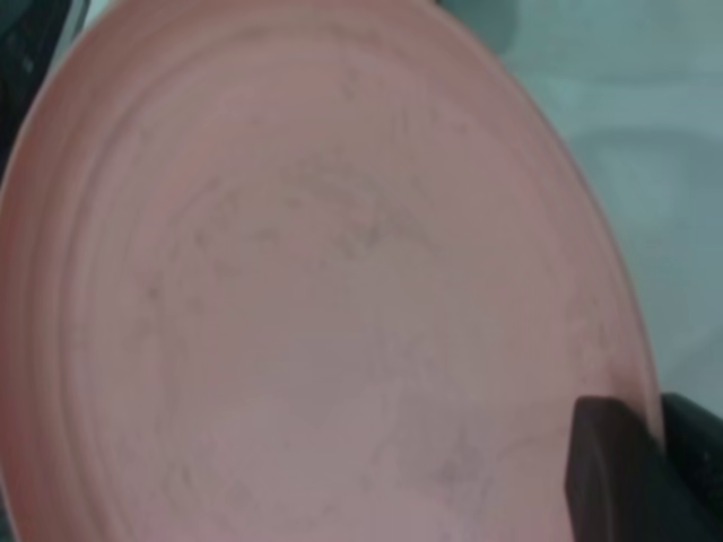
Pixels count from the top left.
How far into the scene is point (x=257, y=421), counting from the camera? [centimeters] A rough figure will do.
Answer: 18 centimeters
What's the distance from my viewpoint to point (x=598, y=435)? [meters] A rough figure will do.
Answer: 0.11 meters
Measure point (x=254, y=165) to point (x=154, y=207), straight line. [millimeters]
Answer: 40 millimeters
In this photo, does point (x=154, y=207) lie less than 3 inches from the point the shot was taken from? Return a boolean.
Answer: False
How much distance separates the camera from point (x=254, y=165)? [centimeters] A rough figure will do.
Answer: 18 centimeters
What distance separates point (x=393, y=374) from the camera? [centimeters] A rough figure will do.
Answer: 16 centimeters
